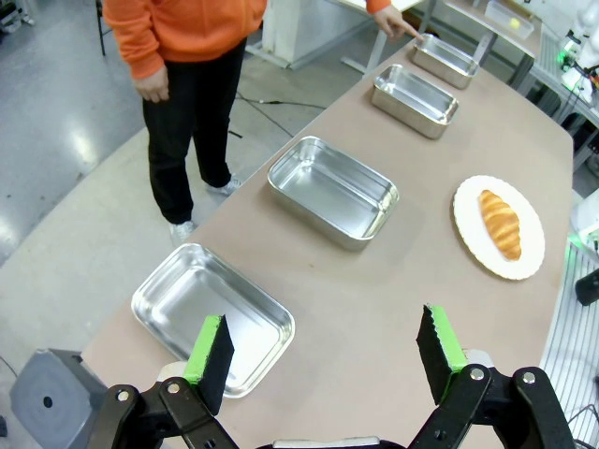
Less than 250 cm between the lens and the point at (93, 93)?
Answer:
yes
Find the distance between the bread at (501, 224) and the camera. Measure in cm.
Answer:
54.4 cm
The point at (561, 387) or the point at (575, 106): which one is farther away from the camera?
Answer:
the point at (575, 106)
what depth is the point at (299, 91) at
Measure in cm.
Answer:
200.6 cm
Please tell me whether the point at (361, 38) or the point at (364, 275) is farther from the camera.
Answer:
the point at (361, 38)
